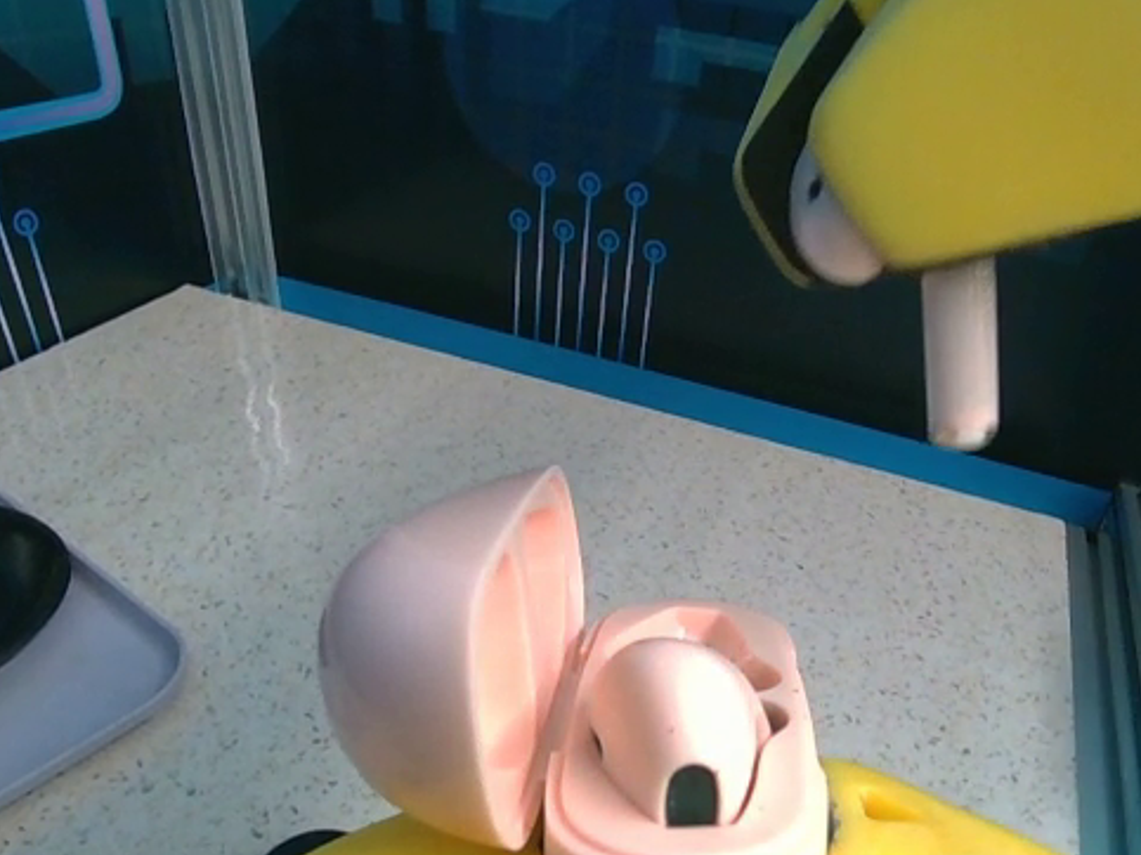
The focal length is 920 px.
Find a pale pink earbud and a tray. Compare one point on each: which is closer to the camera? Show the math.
Pale pink earbud: pixel (676, 714), depth ≈ 6.1 cm
Tray: pixel (102, 667), depth ≈ 41.3 cm
Comparison: 6.1 < 41.3
Closer to the camera: pale pink earbud
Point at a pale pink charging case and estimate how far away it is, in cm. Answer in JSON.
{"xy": [461, 655], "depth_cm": 5.6}
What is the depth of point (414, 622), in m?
0.059
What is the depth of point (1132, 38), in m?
0.063
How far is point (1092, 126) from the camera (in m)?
0.067
